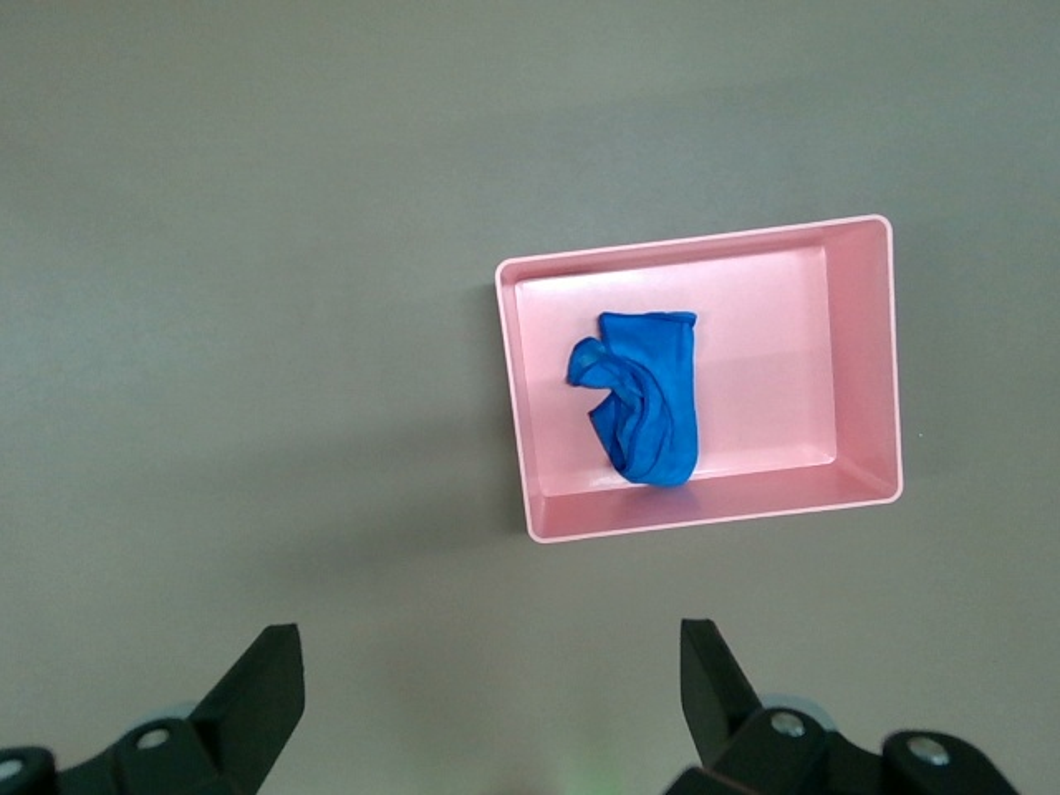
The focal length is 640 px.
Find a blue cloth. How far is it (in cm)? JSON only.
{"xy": [638, 360], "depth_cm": 58.6}
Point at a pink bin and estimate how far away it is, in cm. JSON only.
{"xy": [792, 302], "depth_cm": 61.1}
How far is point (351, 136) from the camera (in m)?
0.597
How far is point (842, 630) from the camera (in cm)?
66.0
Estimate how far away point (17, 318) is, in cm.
62.8
